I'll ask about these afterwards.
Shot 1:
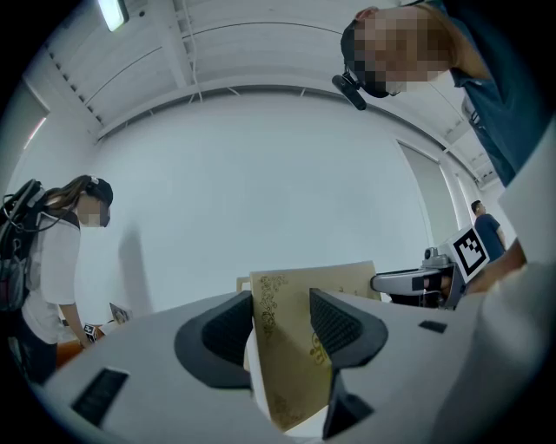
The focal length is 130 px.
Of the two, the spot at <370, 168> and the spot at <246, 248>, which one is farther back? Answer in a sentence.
The spot at <370, 168> is further.
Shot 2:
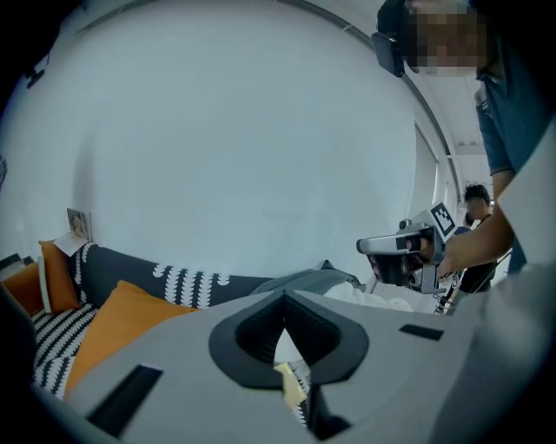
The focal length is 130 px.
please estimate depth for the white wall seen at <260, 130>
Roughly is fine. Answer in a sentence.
Its depth is about 45 cm.
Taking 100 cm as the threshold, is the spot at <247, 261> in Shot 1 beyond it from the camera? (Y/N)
N
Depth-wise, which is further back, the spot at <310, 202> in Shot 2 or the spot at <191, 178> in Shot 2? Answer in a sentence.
The spot at <310, 202> in Shot 2 is the farther one.
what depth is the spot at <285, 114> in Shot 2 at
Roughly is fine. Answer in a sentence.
The camera is 46 cm from the spot at <285, 114> in Shot 2.
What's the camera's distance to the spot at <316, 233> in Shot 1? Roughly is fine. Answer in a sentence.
The depth is 61 cm.
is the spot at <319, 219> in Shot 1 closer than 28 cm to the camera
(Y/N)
N
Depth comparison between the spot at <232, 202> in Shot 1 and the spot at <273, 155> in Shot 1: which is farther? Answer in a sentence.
The farther one is the spot at <273, 155> in Shot 1.
